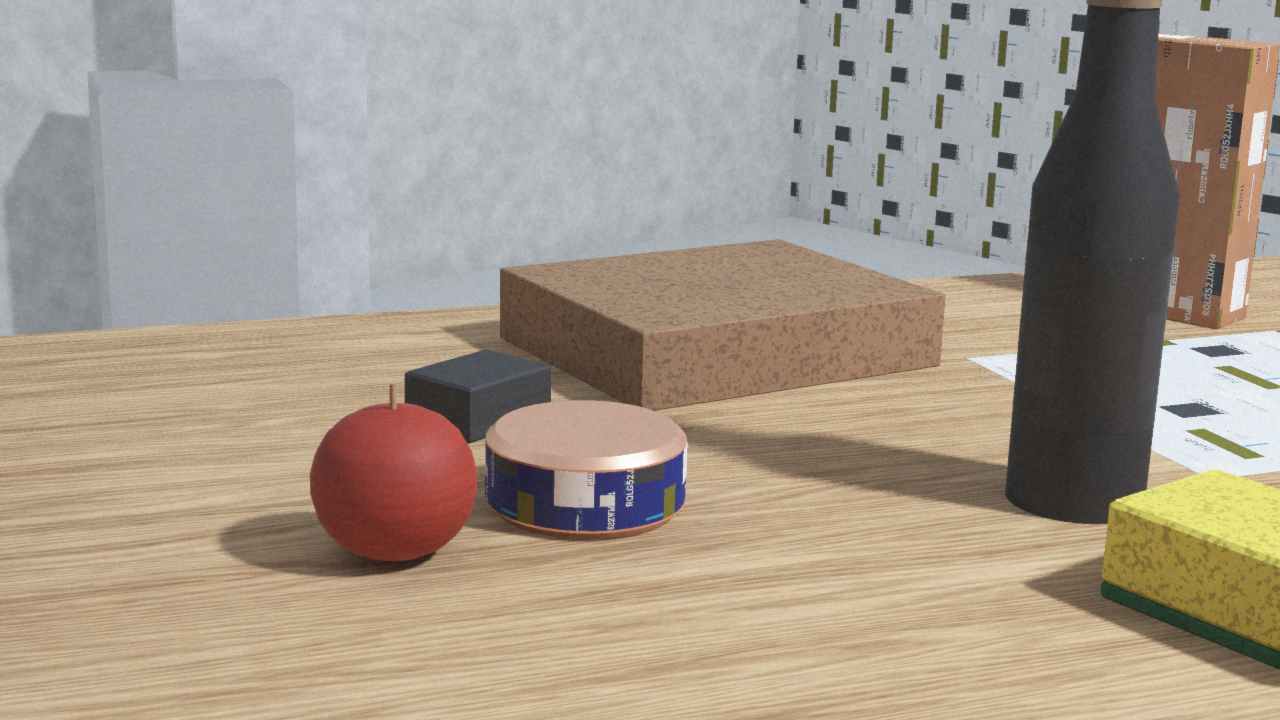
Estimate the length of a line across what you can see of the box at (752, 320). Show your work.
Actual size ≈ 23.8 cm
Opposite edges: (515, 345), (944, 301)
Size in the image = √((944 - 515)² + (345 - 301)²) = 431 px
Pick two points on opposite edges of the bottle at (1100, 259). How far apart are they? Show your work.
Actual size ≈ 5.8 cm
Opposite edges: (1026, 252), (1171, 267)
Size in the image = √((1171 - 1026)² + (267 - 252)²) = 146 px
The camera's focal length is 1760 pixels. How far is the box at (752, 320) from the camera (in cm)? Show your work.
Depth = focal length × actual size / size in the image = 1760 × 23.8 / 431 = 97.2 cm
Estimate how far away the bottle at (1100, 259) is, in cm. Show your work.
Depth = focal length × actual size / size in the image = 1760 × 5.8 / 146 = 69.9 cm
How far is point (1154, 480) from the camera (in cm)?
80.1
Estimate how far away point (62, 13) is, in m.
3.598
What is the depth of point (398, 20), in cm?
417.9
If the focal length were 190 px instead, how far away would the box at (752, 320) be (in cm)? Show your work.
Depth = focal length × actual size / size in the image = 190 × 23.8 / 431 = 10.5 cm
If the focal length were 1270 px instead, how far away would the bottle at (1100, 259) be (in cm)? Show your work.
Depth = focal length × actual size / size in the image = 1270 × 5.8 / 146 = 50.5 cm
